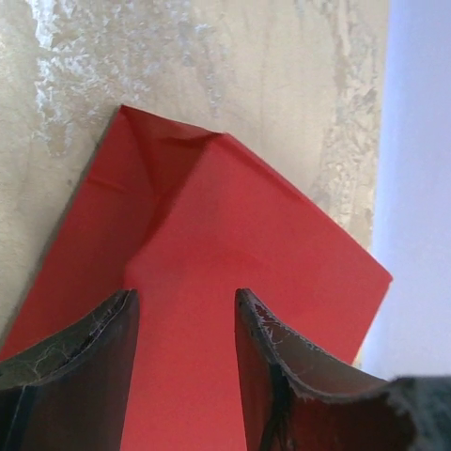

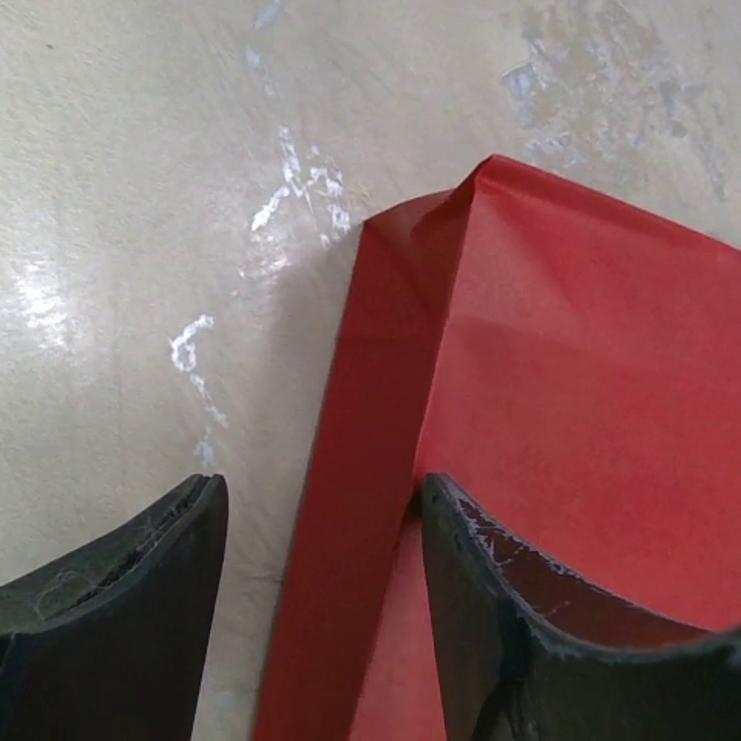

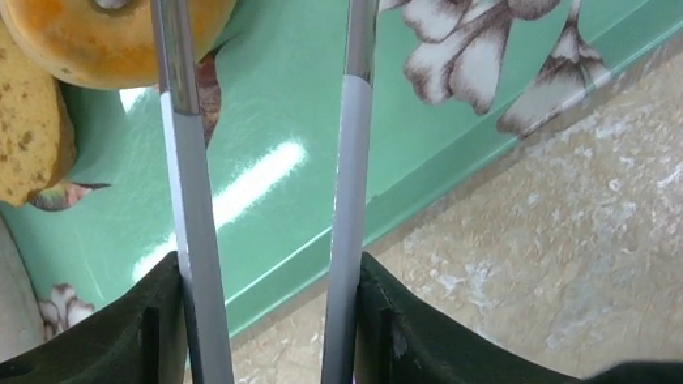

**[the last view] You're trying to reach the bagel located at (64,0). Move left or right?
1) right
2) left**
2)

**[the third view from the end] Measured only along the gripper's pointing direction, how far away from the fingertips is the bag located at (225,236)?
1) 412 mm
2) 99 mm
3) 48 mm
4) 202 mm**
3)

